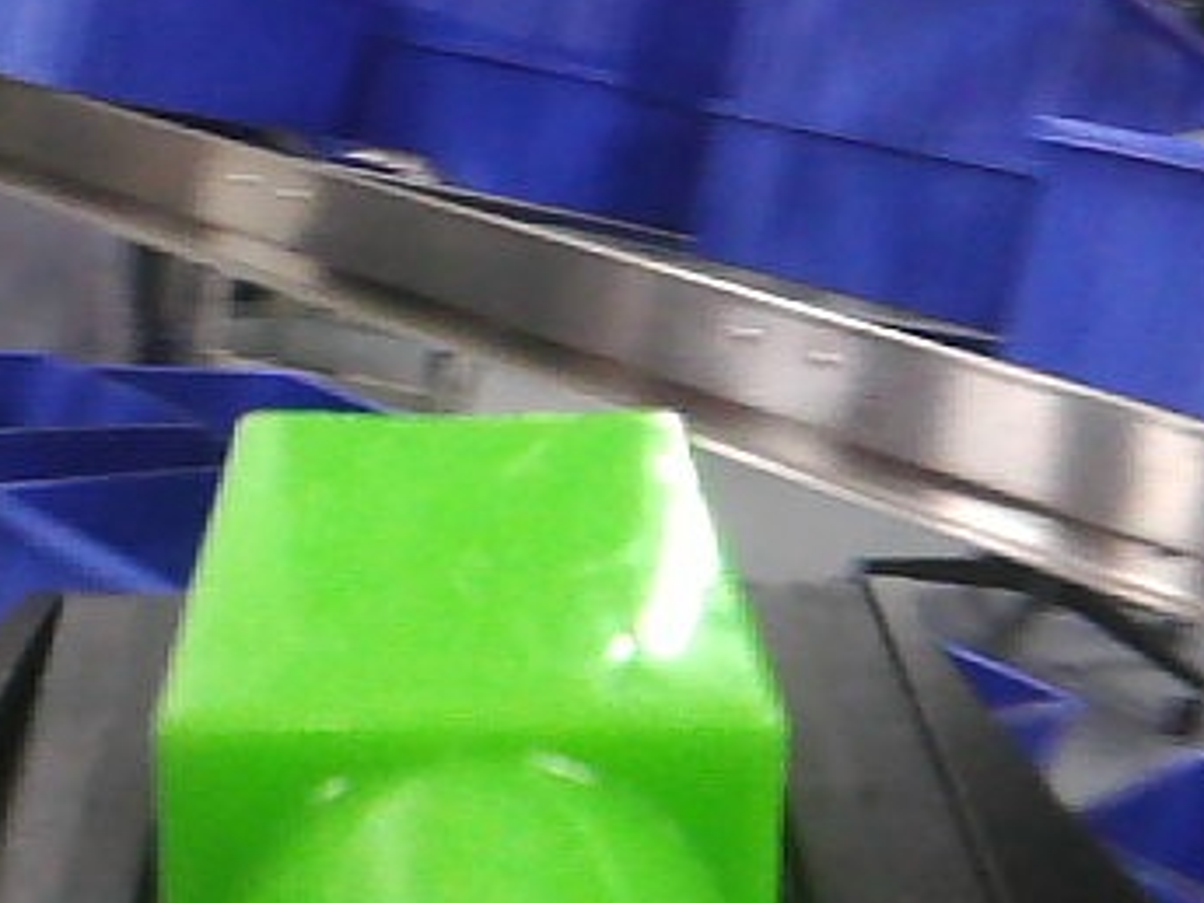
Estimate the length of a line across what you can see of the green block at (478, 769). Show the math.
Actual size ≈ 3.1 cm
Edges: (159, 769), (782, 769)
Size in pixels = 782 − 159 = 623 px
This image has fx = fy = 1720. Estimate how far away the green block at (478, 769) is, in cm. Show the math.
Depth = focal length × actual size / size in pixels = 1720 × 3.1 / 623 = 8.6 cm
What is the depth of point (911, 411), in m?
1.069
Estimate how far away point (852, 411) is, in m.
1.093
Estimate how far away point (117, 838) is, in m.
0.096
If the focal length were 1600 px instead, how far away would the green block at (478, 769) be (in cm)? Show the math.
Depth = focal length × actual size / size in pixels = 1600 × 3.1 / 623 = 8.0 cm
